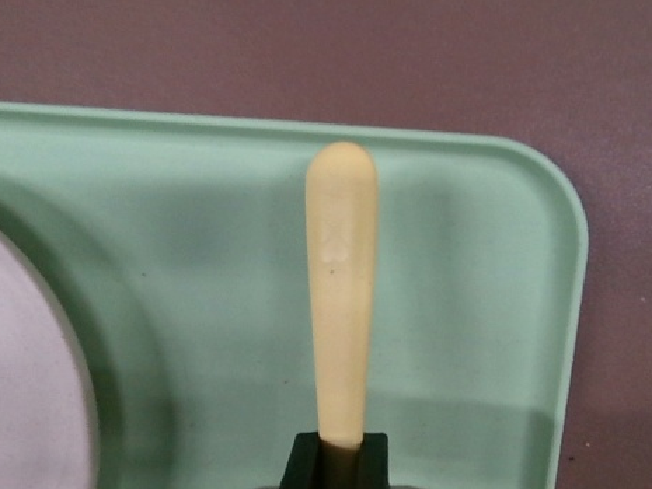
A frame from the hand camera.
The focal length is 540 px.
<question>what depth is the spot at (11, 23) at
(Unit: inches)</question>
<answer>8</answer>
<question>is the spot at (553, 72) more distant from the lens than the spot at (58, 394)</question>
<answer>no</answer>
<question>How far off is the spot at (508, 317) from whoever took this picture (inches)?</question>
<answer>7</answer>
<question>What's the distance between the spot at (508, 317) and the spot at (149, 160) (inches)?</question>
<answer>5</answer>
